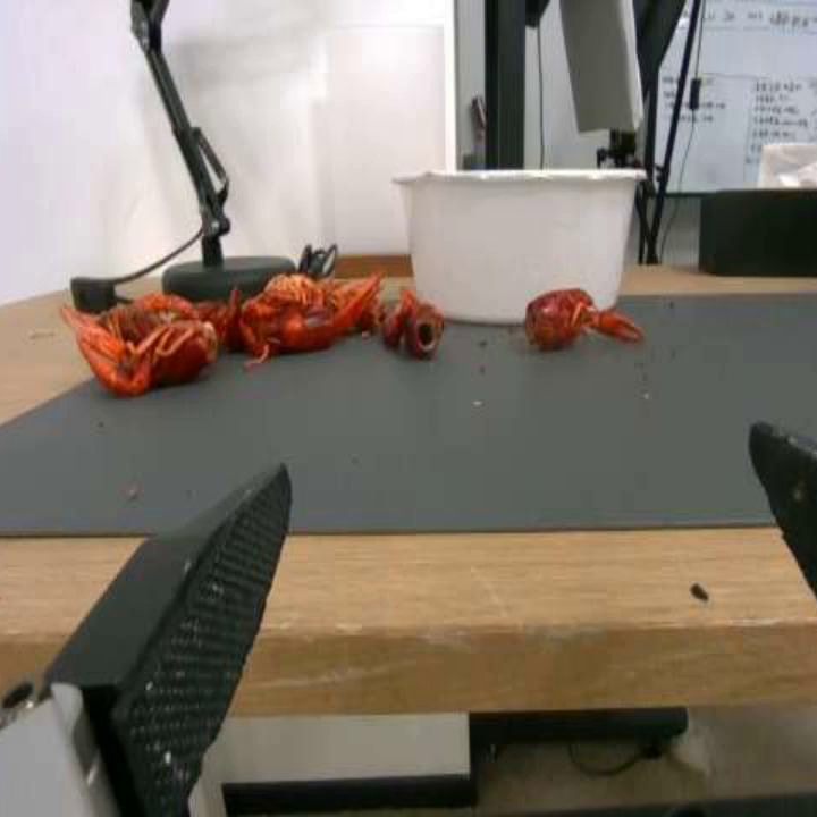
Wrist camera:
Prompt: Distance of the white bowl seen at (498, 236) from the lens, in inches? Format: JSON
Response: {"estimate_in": 16.7}

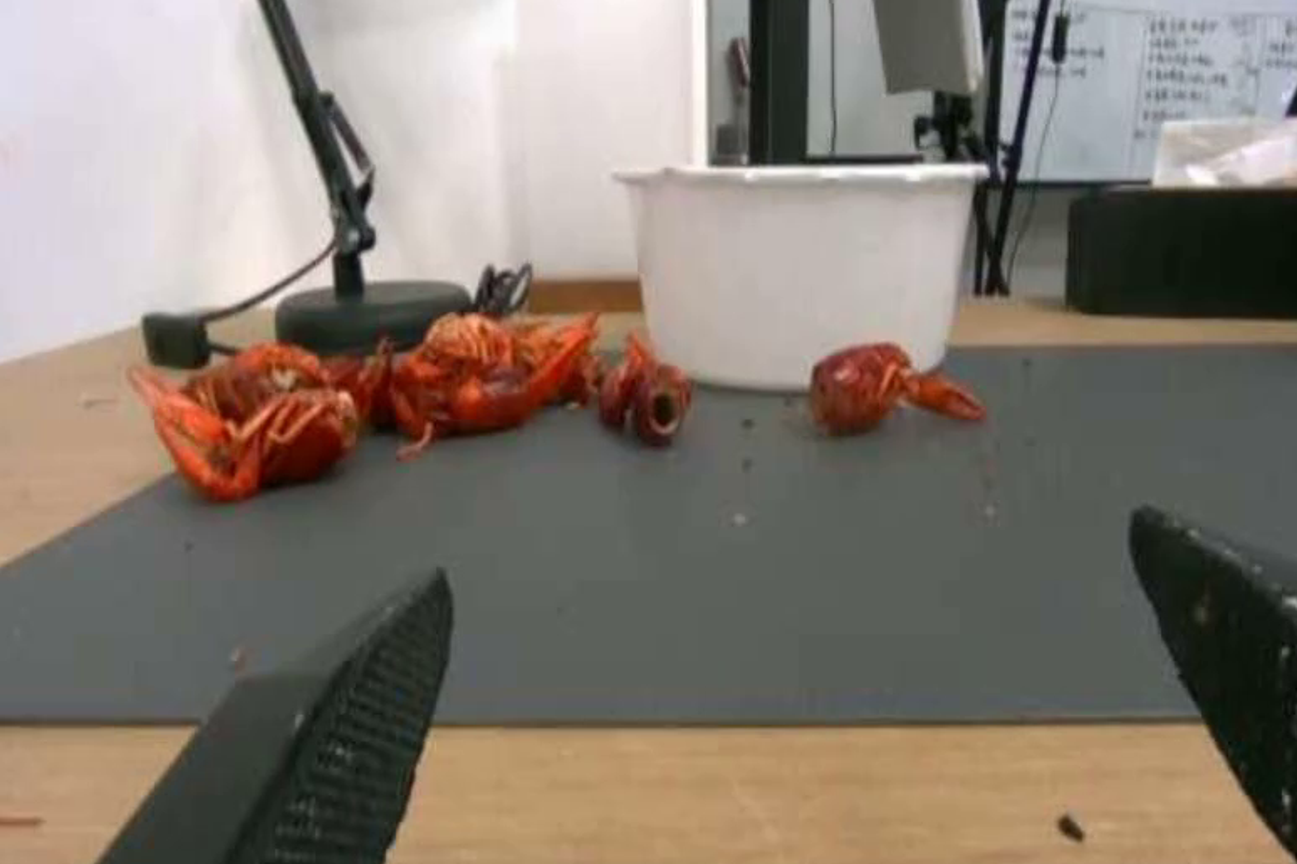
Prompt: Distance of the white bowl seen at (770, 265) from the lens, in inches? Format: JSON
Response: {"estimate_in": 16.8}

